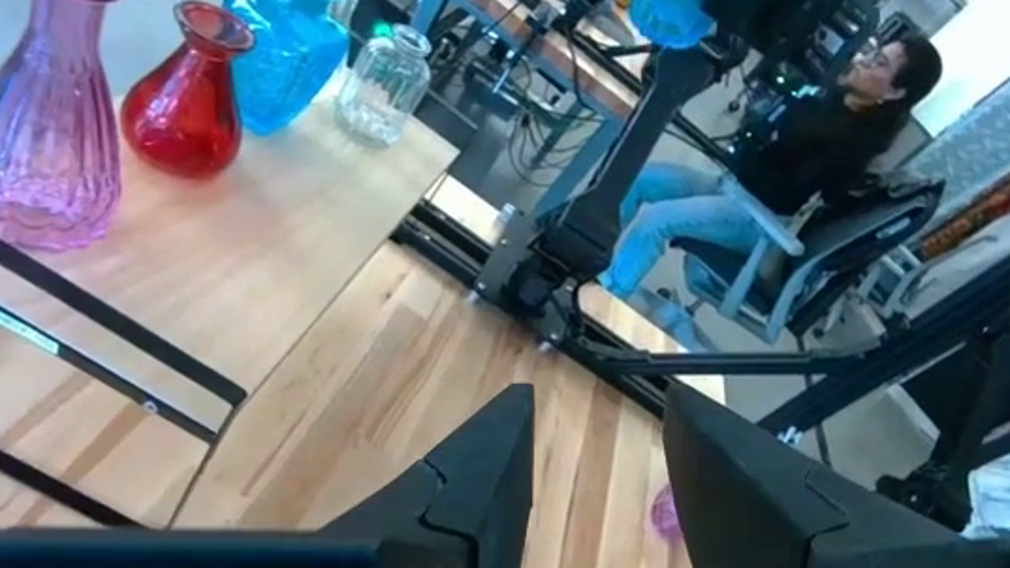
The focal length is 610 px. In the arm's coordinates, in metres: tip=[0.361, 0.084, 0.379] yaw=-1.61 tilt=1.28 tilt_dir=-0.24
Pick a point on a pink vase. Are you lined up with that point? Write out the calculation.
Pink vase: at (36, 190)
Where the gripper would land, going straight down: below the image
Error right in the image ≈ -0.187 m
Error up in the image ≈ 0.192 m
Image right, in the arm's axes = (cos(yaw), sin(yaw)) = (cos(-1.61), sin(-1.61)) = (-0.039, -0.999)
Image up, in the arm's axes = (-sin(yaw), cos(yaw)) = (0.999, -0.039)
Move = error right × image right + error up × image up = -0.187 × (-0.039, -0.999) + 0.192 × (0.999, -0.039) = (0.199, 0.179) m
New position = tip + move = (0.361, 0.084) + (0.199, 0.179) = (0.560, 0.263) m
Length of the move = √(0.199² + 0.179²) = 0.268 m
Lined up (within 0.02 m)? 0.268 ≥ 0.02, so no
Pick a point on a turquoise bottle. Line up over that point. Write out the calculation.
Turquoise bottle: at (283, 72)
Where the gripper would land, going straight down: below the image
Error right in the image ≈ -0.133 m
Error up in the image ≈ 0.362 m
Image right, in the arm's axes = (cos(yaw), sin(yaw)) = (cos(-1.61), sin(-1.61)) = (-0.039, -0.999)
Image up, in the arm's axes = (-sin(yaw), cos(yaw)) = (0.999, -0.039)
Move = error right × image right + error up × image up = -0.133 × (-0.039, -0.999) + 0.362 × (0.999, -0.039) = (0.367, 0.119) m
New position = tip + move = (0.361, 0.084) + (0.367, 0.119) = (0.728, 0.203) m
Length of the move = √(0.367² + 0.119²) = 0.386 m
Lined up already (within 0.02 m)? 0.386 ≥ 0.02, so no
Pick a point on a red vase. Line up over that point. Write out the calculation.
Red vase: at (179, 113)
Where the gripper would land, going straight down: below the image
Error right in the image ≈ -0.168 m
Error up in the image ≈ 0.294 m
Image right, in the arm's axes = (cos(yaw), sin(yaw)) = (cos(-1.61), sin(-1.61)) = (-0.039, -0.999)
Image up, in the arm's axes = (-sin(yaw), cos(yaw)) = (0.999, -0.039)
Move = error right × image right + error up × image up = -0.168 × (-0.039, -0.999) + 0.294 × (0.999, -0.039) = (0.300, 0.156) m
New position = tip + move = (0.361, 0.084) + (0.300, 0.156) = (0.661, 0.240) m
Length of the move = √(0.300² + 0.156²) = 0.338 m
Lined up already (within 0.02 m)? 0.338 ≥ 0.02, so no
